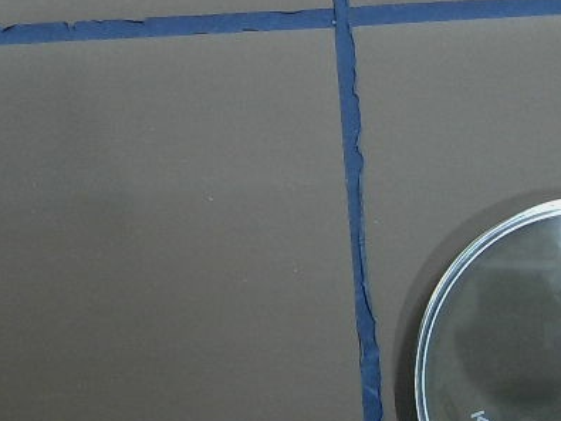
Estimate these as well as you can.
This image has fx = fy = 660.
How far off is the point at (x=189, y=283) from whoever took this picture? A rough figure will do. Write numbers in words.

Thirty-two centimetres

How far from the camera would you say the point at (x=279, y=164) is? A rough figure will do. Write numbers in words.

Thirty-two centimetres

What's the depth to the point at (x=20, y=307)? A rough figure will do. Write numbers in words.

Thirty-two centimetres

I'm wondering how far the point at (x=20, y=307) is from the point at (x=330, y=68). A rough figure will do. Write numbers in words.

Nineteen centimetres

